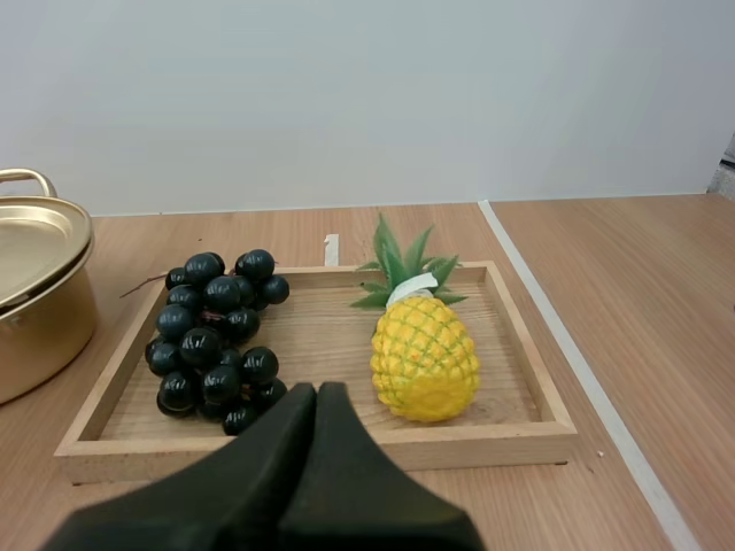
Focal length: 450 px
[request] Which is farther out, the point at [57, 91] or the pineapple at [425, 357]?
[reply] point at [57, 91]
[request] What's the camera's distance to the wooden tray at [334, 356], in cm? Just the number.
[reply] 29.1
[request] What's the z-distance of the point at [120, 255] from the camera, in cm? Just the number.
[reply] 41.3
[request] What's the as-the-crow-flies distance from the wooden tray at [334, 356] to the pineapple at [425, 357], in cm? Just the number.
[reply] 9.0
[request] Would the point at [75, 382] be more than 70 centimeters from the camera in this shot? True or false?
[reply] false
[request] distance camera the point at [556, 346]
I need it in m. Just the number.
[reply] 0.308
